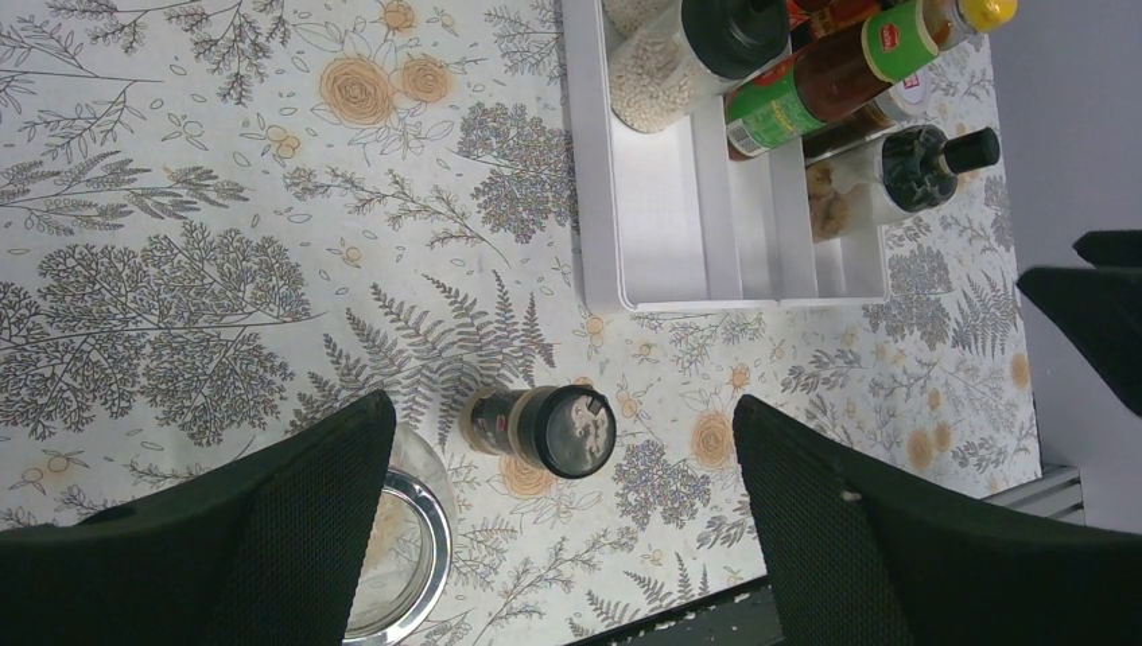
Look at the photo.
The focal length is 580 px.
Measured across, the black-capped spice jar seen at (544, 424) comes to four centimetres.
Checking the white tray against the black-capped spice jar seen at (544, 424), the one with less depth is the black-capped spice jar.
